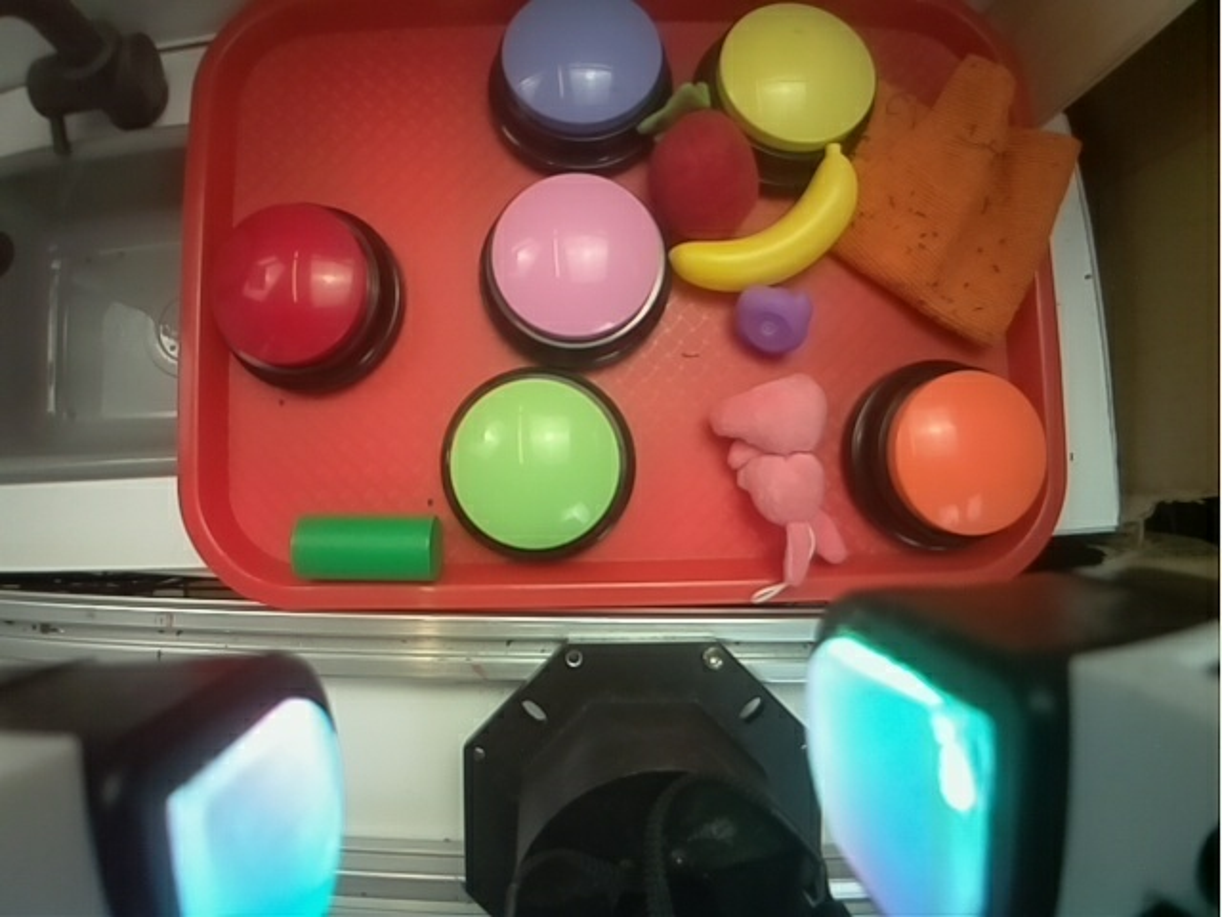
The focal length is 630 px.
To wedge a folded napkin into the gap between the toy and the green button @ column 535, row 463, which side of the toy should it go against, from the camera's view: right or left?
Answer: left
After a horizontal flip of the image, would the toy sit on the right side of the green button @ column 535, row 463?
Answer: no
